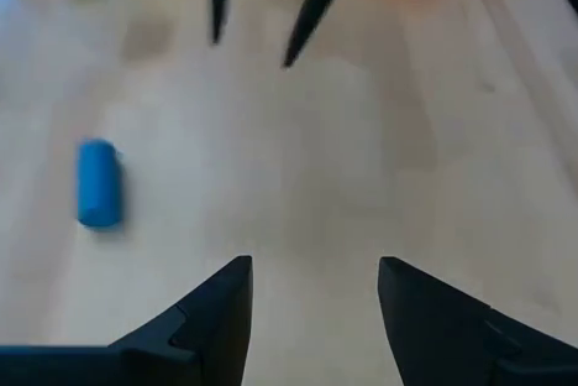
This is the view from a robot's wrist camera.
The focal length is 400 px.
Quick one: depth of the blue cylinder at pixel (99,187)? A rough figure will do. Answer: about 0.28 meters
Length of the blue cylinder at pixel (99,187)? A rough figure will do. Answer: about 0.07 meters
